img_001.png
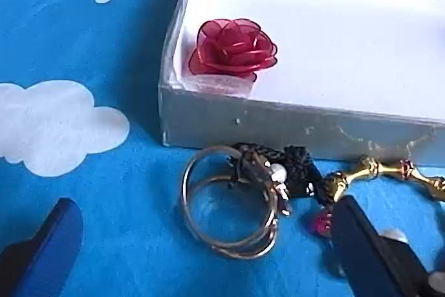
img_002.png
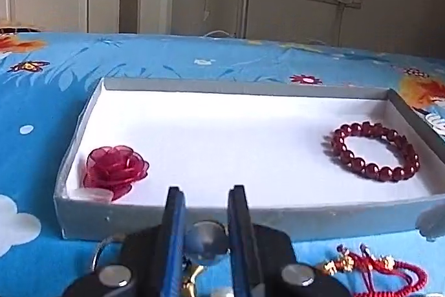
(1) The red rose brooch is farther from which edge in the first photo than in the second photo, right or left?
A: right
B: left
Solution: B
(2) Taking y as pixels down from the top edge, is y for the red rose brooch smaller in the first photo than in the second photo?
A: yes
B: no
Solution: A
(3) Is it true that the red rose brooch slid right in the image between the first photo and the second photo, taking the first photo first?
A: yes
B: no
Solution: B
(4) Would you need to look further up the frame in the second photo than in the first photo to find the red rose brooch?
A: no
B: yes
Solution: A
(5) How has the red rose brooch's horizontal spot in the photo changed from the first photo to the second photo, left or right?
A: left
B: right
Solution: A
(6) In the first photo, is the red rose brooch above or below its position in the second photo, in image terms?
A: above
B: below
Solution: A
